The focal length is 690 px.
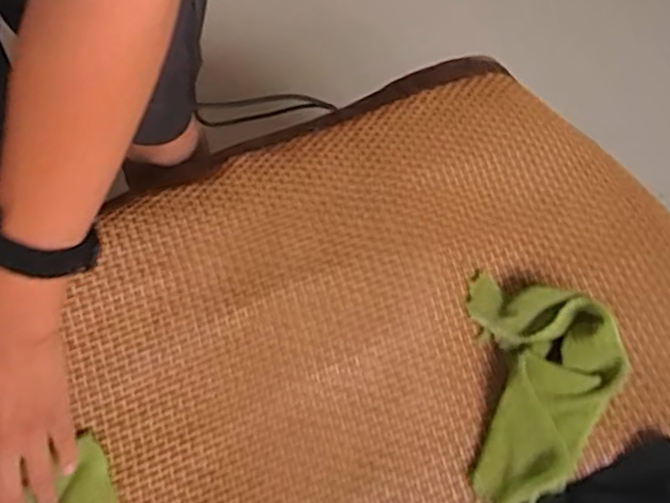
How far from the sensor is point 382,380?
56.0cm

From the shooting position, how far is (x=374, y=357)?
22.15 inches

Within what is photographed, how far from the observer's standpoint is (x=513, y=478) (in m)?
0.547

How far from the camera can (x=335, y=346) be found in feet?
1.841

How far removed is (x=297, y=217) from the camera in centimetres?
60.1

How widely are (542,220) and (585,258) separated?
0.050 metres

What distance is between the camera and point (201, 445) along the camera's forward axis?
0.534 m

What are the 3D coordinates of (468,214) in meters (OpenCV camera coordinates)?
(0.120, -0.035, 0.632)

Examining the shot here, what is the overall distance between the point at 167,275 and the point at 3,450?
0.176 m

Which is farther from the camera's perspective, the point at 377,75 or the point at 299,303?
the point at 377,75

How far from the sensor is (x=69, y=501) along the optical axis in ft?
1.649

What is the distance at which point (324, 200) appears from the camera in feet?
2.002

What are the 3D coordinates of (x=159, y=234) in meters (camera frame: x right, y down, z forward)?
(-0.148, -0.015, 0.577)

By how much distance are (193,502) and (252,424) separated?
6.8 centimetres

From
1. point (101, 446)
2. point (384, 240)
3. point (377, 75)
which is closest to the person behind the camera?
point (101, 446)

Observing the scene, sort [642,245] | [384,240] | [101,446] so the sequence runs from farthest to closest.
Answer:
[642,245] > [384,240] > [101,446]

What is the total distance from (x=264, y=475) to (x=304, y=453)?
0.034 m

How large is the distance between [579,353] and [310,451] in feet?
0.735

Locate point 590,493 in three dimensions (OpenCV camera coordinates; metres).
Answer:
(0.188, 0.177, 0.547)

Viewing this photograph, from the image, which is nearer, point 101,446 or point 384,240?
point 101,446

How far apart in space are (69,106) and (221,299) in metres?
0.267

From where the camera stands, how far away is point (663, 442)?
57.3cm
